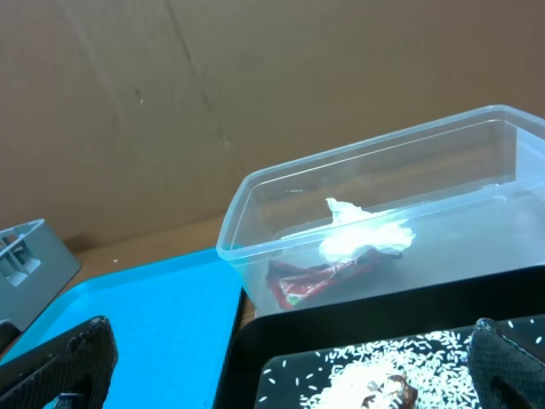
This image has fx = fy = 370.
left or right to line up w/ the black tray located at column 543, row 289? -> right
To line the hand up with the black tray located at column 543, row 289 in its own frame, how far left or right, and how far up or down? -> 18.8cm right, 10.3cm down
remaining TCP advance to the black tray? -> approx. 15.3cm
